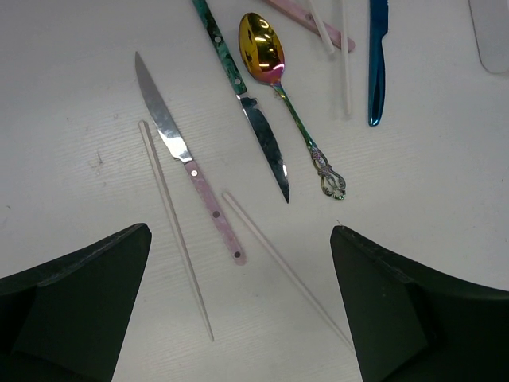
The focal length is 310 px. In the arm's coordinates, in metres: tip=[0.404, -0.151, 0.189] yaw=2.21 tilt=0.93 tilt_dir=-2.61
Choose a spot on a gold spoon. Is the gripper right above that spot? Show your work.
Gold spoon: pixel (260, 47)
Spot straight below the gripper: (224, 219)
Offset right in the image ≈ 0.031 m
Offset up in the image ≈ 0.161 m
Image right, in the arm's axes = (cos(yaw), sin(yaw)) = (cos(2.21), sin(2.21)) = (-0.597, 0.803)
Image up, in the arm's axes = (-sin(yaw), cos(yaw)) = (-0.803, -0.597)
Move = offset right * image right + offset up * image up = 0.031 * (-0.597, 0.803) + 0.161 * (-0.803, -0.597) = (-0.148, -0.071) m
Goal = tip + move = (0.404, -0.151) + (-0.148, -0.071) = (0.256, -0.222) m
Length of the move = sqrt((-0.148)^2 + (-0.071)^2) = 0.164 m
Lined up (within 0.02 m)? 0.164 >= 0.02, so no
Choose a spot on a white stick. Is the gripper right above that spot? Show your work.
White stick: pixel (144, 126)
Spot straight below the gripper: (224, 219)
Offset right in the image ≈ -0.079 m
Offset up in the image ≈ 0.090 m
Image right, in the arm's axes = (cos(yaw), sin(yaw)) = (cos(2.21), sin(2.21)) = (-0.597, 0.803)
Image up, in the arm's axes = (-sin(yaw), cos(yaw)) = (-0.803, -0.597)
Move = offset right * image right + offset up * image up = -0.079 * (-0.597, 0.803) + 0.090 * (-0.803, -0.597) = (-0.025, -0.117) m
Goal = tip + move = (0.404, -0.151) + (-0.025, -0.117) = (0.379, -0.268) m
Length of the move = sqrt((-0.025)^2 + (-0.117)^2) = 0.120 m
Lined up (within 0.02 m)? 0.120 >= 0.02, so no
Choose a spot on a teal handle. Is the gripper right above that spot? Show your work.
Teal handle: pixel (237, 83)
Spot straight below the gripper: (224, 219)
Offset right in the image ≈ 0.012 m
Offset up in the image ≈ 0.135 m
Image right, in the arm's axes = (cos(yaw), sin(yaw)) = (cos(2.21), sin(2.21)) = (-0.597, 0.803)
Image up, in the arm's axes = (-sin(yaw), cos(yaw)) = (-0.803, -0.597)
Move = offset right * image right + offset up * image up = 0.012 * (-0.597, 0.803) + 0.135 * (-0.803, -0.597) = (-0.116, -0.071) m
Goal = tip + move = (0.404, -0.151) + (-0.116, -0.071) = (0.288, -0.222) m
Length of the move = sqrt((-0.116)^2 + (-0.071)^2) = 0.136 m
Lined up (within 0.02 m)? 0.136 >= 0.02, so no
